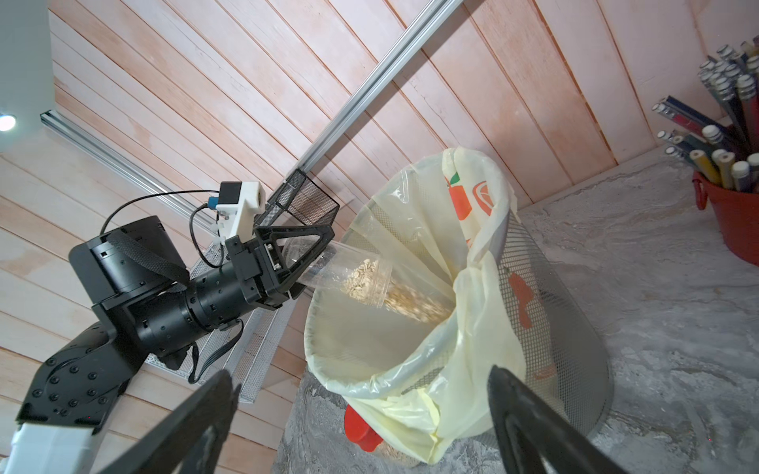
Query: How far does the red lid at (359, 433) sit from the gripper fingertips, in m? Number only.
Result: 0.35
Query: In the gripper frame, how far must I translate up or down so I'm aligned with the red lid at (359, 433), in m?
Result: 0.31 down
